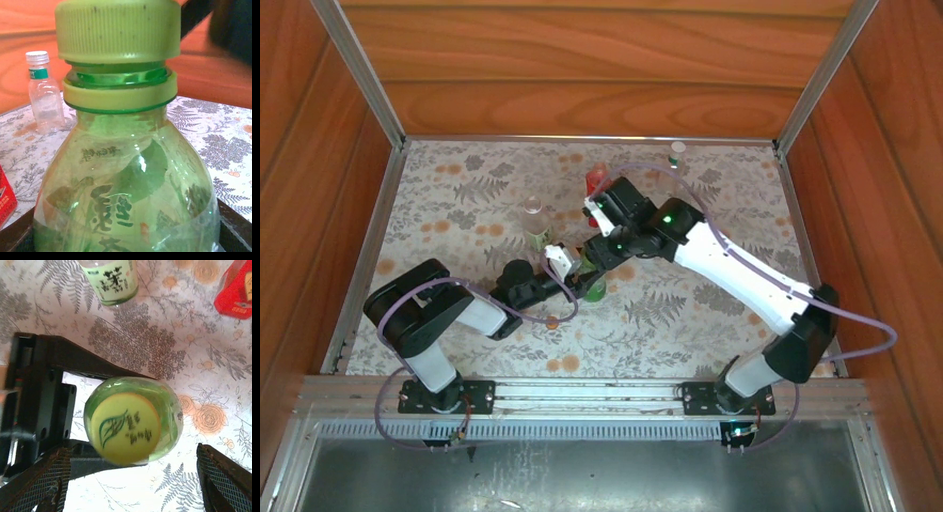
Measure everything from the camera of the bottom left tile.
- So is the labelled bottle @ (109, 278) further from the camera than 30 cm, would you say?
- Nope
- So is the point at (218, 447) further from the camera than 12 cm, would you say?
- Yep
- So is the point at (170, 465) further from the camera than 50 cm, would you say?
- Nope
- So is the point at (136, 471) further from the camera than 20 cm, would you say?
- Yep
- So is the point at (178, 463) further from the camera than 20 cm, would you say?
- Yep
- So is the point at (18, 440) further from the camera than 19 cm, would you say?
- Nope
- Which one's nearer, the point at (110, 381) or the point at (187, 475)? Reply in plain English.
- It looks like the point at (110, 381) is nearer.
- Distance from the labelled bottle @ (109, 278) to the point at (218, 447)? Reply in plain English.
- About 26.1 cm apart.
